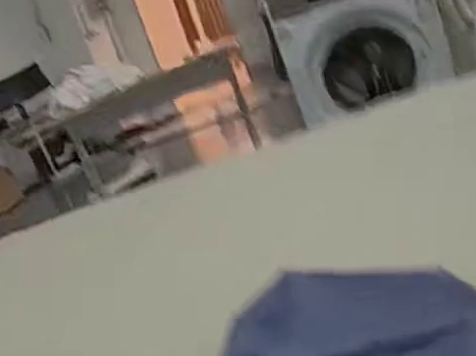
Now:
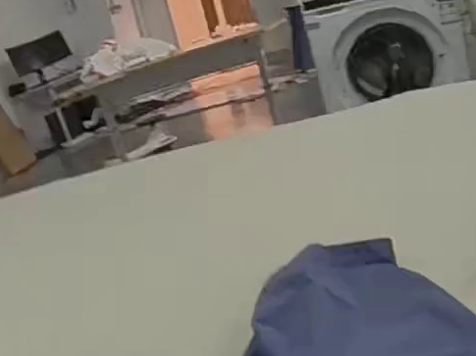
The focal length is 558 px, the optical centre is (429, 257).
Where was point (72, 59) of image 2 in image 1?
[49, 91]
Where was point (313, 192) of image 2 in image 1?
[274, 244]
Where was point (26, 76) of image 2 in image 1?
[6, 111]
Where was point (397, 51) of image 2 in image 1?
[376, 53]
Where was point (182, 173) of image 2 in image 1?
[138, 221]
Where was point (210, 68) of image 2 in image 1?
[181, 90]
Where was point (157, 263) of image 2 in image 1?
[98, 350]
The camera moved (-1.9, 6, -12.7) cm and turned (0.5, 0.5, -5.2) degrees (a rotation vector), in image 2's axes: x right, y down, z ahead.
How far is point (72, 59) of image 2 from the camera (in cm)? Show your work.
In image 1: (49, 91)
Lens distortion: too large to triangulate
Estimated depth ~ 535.9 cm
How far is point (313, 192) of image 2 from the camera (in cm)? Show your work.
In image 1: (274, 244)
Lens distortion: small
Corrected for the turn = (274, 244) rotated by (-0.5, -0.5, 5.2) degrees = (270, 235)
Shift in x = 270 - 313 = -43 px
Pixels from centre = 270 - 429 = -159 px
Depth = (focal length * move right - pixels from centre * move ahead) / shift = (558 * (-1.9) - (-159) * (-12.7)) / (-43) = (-1060.2 - 2019.3) / (-43) = -3079.5 / (-43) = 71.6 cm
